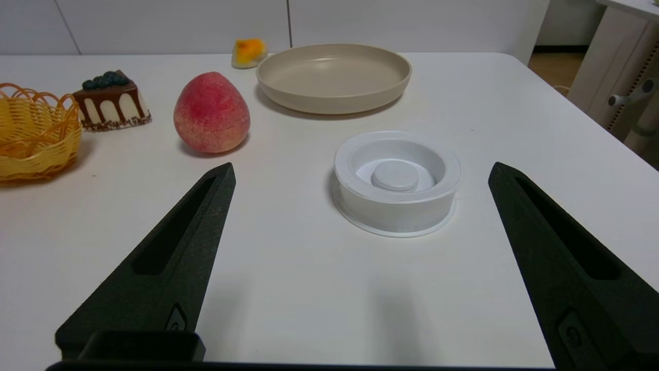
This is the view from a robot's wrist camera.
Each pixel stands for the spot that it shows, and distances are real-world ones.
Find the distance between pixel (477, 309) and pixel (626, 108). Close to 138.8 cm.
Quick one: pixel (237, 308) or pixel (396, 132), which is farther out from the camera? Pixel (396, 132) is more distant.
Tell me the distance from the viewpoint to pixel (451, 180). The camera is 25.7 cm from pixel (451, 180).
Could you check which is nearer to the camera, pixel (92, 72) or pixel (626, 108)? Should be pixel (92, 72).
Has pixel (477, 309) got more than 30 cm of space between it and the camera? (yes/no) No
